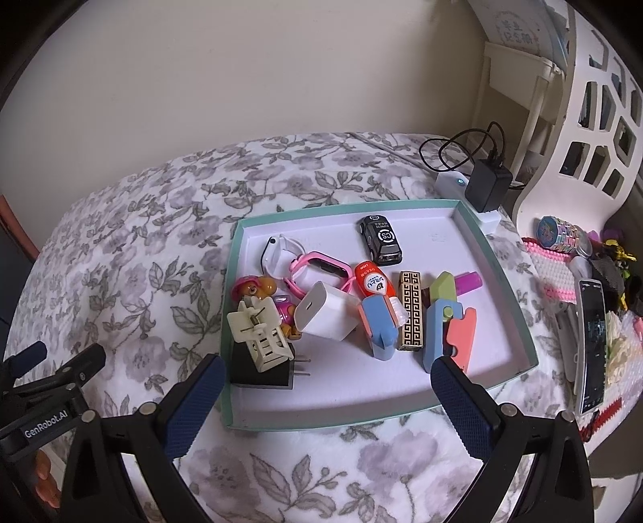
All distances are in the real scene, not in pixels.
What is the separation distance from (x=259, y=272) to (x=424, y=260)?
0.191m

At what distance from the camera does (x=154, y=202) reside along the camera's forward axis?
1.266ft

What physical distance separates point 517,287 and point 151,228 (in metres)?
0.563

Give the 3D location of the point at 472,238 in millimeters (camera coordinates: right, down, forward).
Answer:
(187, -57, 274)

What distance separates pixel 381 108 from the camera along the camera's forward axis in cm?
45.0

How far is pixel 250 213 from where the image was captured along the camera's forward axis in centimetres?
33.4

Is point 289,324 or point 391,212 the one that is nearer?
point 289,324

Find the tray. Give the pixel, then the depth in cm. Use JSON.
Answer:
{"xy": [386, 419], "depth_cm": 16.2}

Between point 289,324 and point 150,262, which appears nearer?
point 289,324

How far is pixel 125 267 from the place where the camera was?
303mm

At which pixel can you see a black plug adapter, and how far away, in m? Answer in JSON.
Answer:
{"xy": [265, 372], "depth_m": 0.187}

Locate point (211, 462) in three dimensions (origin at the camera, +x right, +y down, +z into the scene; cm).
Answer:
(-10.6, 16.5, 16.6)

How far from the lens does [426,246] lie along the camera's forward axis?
0.283 meters

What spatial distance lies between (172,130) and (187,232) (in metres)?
0.366

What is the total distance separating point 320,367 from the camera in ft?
0.702

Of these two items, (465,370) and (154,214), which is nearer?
(465,370)

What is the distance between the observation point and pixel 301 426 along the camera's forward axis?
187 millimetres

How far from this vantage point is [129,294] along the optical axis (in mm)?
274

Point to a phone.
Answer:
(591, 346)

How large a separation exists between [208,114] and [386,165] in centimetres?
42.6
